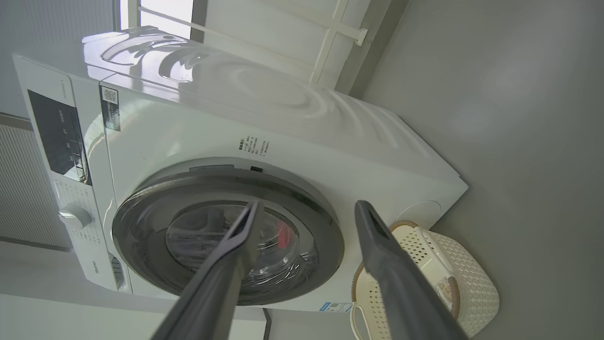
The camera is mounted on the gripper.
**To pick up the control knob, how wide is it across?**
5.7cm.

**Estimate the distance from the camera to the control knob.**
43.5cm.

